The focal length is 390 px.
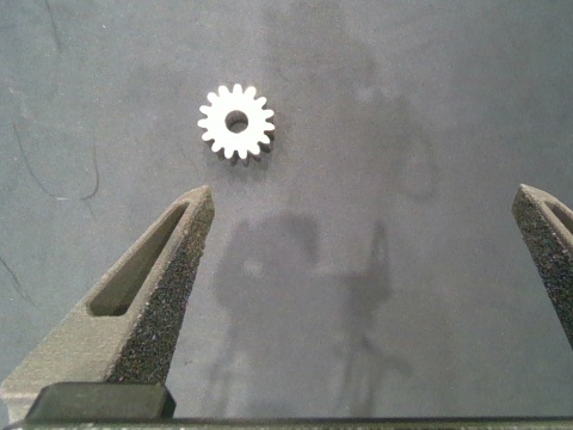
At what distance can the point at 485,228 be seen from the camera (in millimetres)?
300

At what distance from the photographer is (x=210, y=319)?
29.4 centimetres

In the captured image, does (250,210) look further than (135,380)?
Yes

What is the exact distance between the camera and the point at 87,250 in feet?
0.95

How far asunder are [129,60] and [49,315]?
0.19 metres

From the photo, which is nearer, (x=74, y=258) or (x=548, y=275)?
(x=548, y=275)

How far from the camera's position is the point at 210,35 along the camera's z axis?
292 mm

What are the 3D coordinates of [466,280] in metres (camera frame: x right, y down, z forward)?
(0.146, 0.053, 0.300)

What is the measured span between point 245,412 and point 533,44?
1.228 feet

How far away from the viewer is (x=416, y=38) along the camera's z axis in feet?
0.97

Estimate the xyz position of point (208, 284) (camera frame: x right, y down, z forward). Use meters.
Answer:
(-0.057, 0.052, 0.293)

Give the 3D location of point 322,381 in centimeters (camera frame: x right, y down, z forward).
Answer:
(2.9, 12.8, 29.7)

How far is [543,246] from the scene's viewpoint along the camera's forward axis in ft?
0.33

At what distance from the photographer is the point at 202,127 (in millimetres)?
265

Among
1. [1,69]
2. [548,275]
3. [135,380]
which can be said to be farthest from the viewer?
[1,69]

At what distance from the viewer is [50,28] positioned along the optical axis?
28.9cm

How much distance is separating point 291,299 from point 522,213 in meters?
0.20

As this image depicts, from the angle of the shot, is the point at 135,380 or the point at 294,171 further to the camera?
the point at 294,171

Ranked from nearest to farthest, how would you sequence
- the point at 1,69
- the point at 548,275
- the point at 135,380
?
the point at 135,380
the point at 548,275
the point at 1,69

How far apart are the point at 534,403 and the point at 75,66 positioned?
17.42 inches

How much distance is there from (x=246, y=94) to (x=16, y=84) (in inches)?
6.39

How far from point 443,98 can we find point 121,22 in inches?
9.74

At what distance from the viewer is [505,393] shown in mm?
302
